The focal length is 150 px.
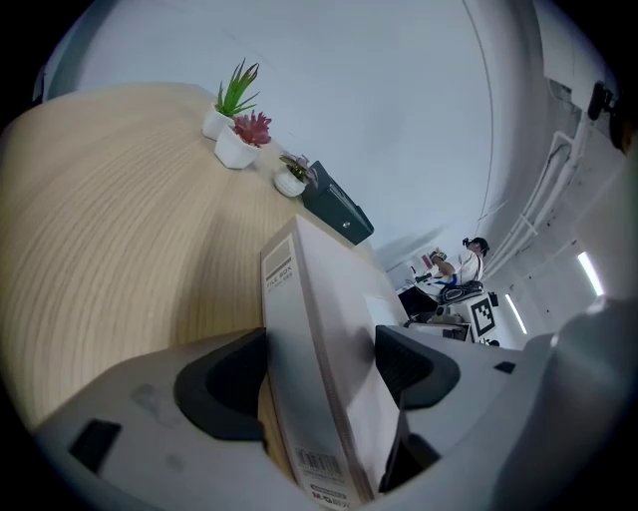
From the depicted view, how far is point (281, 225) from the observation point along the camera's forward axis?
0.212m

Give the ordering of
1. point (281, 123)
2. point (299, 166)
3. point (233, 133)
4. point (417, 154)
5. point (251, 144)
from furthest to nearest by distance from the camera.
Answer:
point (417, 154) > point (281, 123) > point (299, 166) > point (251, 144) > point (233, 133)

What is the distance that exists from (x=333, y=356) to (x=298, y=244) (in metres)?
0.069

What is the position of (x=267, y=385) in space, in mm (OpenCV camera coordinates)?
(-34, 81, 73)

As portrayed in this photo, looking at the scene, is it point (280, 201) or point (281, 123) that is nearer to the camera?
point (280, 201)

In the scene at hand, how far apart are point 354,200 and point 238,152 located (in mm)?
834

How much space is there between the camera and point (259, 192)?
0.212 m

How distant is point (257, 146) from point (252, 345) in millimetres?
241

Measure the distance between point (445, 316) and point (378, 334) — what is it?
22.8 centimetres

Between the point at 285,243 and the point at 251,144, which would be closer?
the point at 285,243

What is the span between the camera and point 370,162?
0.729 m

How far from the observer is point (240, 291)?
10.9cm

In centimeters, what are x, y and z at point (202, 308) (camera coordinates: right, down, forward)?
(-7.8, 3.5, 8.0)

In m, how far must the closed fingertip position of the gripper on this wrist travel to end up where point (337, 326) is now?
0.036

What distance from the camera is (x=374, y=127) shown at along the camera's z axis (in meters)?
0.582

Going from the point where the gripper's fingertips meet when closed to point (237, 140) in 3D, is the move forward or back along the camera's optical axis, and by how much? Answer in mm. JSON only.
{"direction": "forward", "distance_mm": 43}

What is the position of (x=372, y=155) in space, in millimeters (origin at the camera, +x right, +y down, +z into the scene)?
(266, -530, 697)

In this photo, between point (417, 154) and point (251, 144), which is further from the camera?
point (417, 154)

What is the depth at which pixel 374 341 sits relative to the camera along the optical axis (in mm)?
94

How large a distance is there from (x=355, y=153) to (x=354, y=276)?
79.0 cm

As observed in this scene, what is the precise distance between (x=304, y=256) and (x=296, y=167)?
0.208 m

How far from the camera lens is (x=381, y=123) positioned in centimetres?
56.8

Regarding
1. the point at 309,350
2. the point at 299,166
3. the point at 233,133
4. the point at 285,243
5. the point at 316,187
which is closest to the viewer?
the point at 309,350

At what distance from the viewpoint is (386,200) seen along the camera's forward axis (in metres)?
0.962

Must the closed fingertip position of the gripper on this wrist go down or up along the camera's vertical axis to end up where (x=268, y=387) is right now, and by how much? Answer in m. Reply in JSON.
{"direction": "down", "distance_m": 0.029}

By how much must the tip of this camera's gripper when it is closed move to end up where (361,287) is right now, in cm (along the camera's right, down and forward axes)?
(2.2, -2.8, 0.3)

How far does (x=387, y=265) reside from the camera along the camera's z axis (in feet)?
5.803
